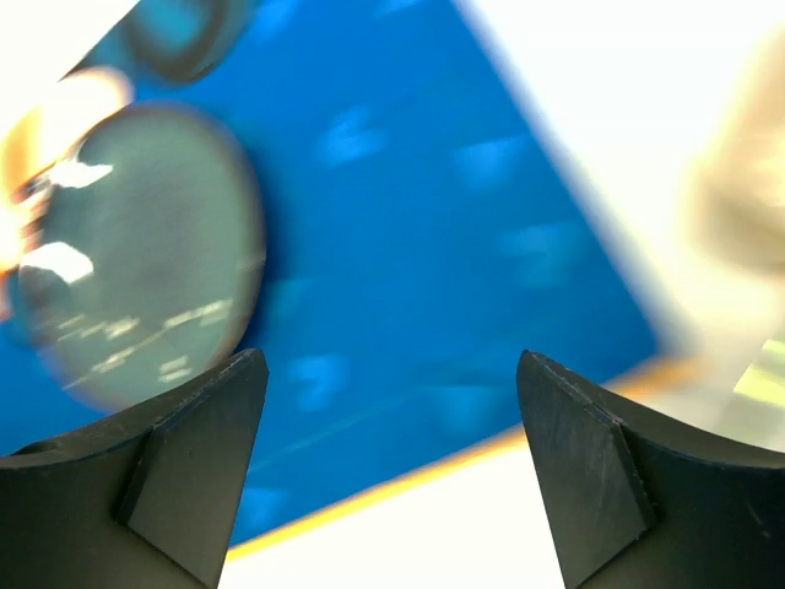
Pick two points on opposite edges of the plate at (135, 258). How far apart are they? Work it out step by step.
Real size: about 22.2 cm
Edge pixels: (101, 405), (189, 111)
Apparent size = sqrt((189 - 101)^2 + (405 - 111)^2) = 307 px
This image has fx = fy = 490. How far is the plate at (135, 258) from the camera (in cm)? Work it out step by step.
Distance = focal length * real size / apparent size = 490 * 22.2 / 307 = 35.4 cm
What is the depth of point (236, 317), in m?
0.313
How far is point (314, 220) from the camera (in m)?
0.307
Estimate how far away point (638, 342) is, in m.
0.234
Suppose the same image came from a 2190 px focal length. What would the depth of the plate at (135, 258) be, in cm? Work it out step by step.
Distance = focal length * real size / apparent size = 2190 * 22.2 / 307 = 158.4 cm
